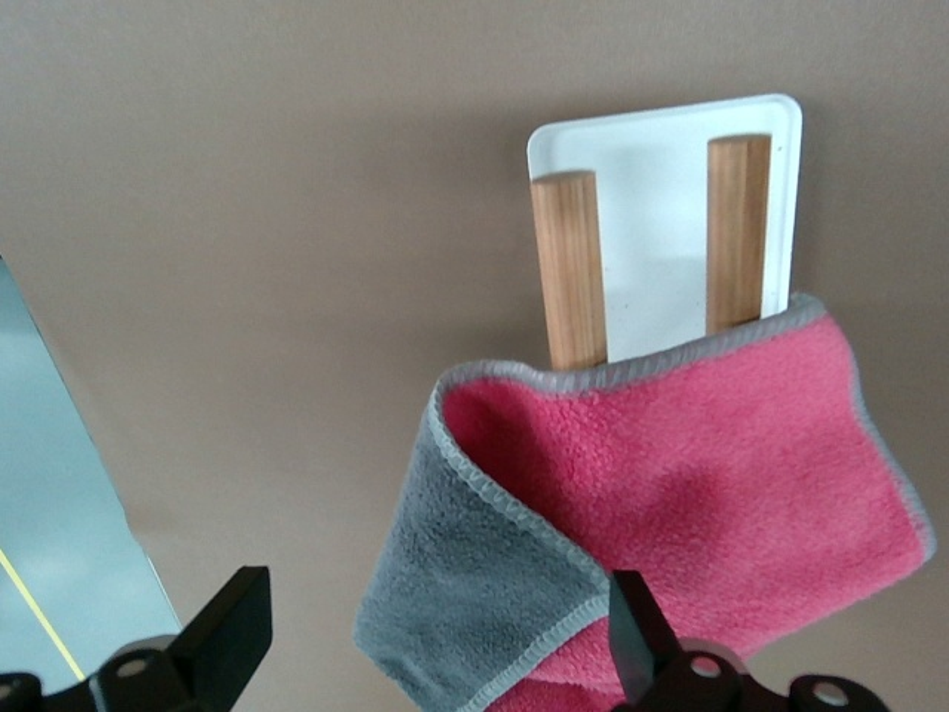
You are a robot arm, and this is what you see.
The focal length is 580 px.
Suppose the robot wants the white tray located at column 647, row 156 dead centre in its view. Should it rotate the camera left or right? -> Right.
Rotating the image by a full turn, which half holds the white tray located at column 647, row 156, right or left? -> Right.
